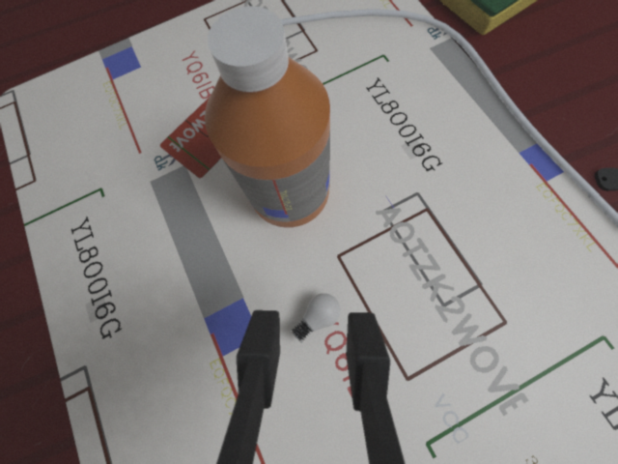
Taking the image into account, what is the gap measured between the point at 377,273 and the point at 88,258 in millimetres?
230

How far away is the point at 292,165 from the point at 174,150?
6.48 inches

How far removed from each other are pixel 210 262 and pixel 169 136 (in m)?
0.125

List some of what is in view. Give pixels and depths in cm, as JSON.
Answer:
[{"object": "bulb", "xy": [318, 315], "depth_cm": 20.1}, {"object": "card", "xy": [192, 144], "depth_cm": 27.0}, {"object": "bottle", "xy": [268, 118], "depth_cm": 13.6}]

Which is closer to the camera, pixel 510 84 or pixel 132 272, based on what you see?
pixel 132 272

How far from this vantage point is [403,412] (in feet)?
0.661

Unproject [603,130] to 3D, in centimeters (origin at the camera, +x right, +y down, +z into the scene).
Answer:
(24.5, -8.4, 25.4)

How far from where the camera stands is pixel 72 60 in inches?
12.25

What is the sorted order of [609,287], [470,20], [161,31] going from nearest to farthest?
[609,287] < [470,20] < [161,31]

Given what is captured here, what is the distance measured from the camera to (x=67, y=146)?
27.9 cm

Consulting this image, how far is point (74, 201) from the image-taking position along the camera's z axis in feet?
0.858

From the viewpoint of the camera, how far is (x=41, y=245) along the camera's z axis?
25.2cm

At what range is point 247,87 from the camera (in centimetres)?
12.4

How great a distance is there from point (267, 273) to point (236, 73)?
0.148 m

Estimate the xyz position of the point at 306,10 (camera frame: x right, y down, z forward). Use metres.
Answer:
(-0.002, -0.225, 0.310)

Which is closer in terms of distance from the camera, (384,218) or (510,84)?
(384,218)

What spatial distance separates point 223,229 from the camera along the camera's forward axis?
24.6cm

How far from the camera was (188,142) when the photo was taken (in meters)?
0.271
